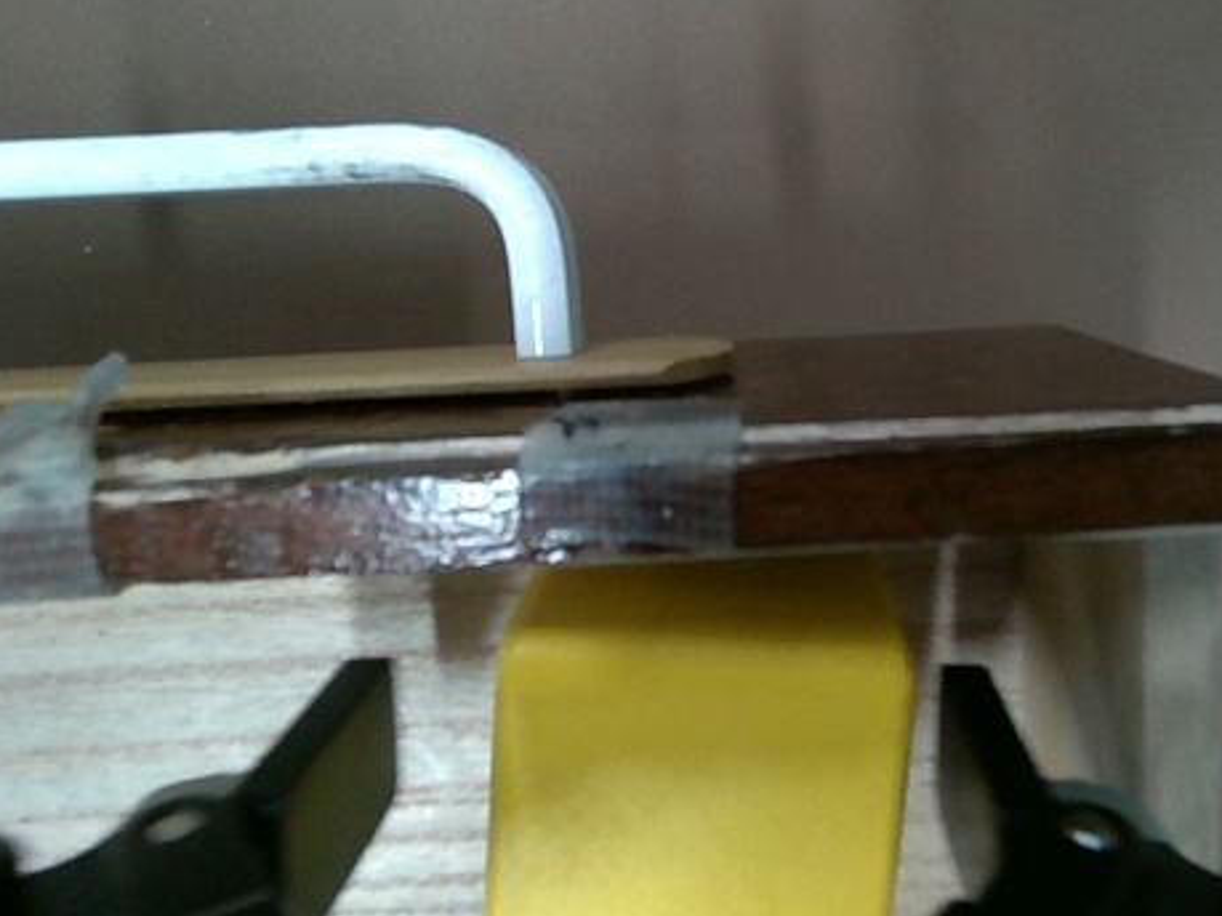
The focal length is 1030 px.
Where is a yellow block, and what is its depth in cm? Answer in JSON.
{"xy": [704, 717], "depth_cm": 12.3}
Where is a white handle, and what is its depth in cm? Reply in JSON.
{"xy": [350, 153], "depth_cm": 12.7}
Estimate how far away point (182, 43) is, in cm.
26.7
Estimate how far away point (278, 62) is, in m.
0.268
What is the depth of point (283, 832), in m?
0.115
